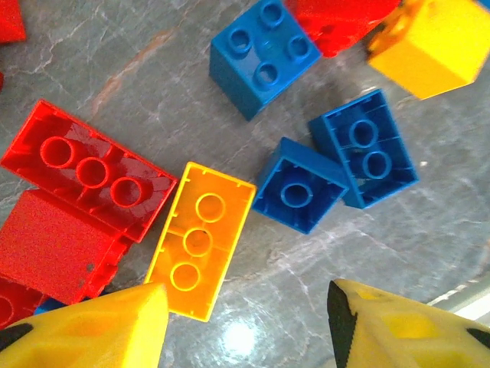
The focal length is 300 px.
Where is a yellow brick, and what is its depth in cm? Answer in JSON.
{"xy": [432, 45], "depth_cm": 13.2}
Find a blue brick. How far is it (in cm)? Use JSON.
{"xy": [262, 51], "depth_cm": 11.4}
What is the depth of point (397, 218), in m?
0.165
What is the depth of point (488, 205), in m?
0.172
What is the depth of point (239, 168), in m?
0.154
